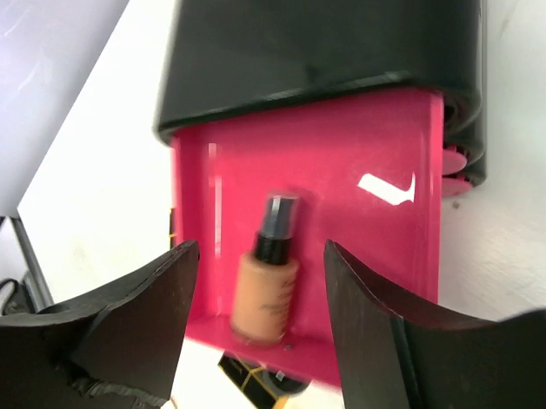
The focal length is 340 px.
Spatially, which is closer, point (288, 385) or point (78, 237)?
point (288, 385)

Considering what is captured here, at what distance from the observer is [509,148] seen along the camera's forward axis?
28.2 cm

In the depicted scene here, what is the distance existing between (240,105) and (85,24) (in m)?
0.657

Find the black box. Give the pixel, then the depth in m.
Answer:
(318,42), 0.181 m

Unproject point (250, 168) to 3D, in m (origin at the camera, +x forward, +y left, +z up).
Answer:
(0.246, 0.016, 0.026)

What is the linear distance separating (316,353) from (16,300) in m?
0.661

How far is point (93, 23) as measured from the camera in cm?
67.9

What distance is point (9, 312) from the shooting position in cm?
62.8

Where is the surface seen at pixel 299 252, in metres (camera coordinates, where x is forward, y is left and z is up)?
(0.228, -0.018, -0.032)

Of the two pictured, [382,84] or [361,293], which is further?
[382,84]

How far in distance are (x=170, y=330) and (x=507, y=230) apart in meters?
0.272

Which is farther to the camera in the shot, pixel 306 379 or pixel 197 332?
pixel 197 332

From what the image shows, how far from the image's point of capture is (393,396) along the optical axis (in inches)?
2.73

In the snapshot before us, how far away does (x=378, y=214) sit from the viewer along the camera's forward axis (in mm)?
194

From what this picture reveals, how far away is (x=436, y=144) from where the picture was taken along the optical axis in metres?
0.160

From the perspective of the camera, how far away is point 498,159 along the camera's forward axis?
28.4 cm

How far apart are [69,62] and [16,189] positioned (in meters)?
0.310

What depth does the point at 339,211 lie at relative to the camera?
0.689 ft

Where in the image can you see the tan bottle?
[264, 297]
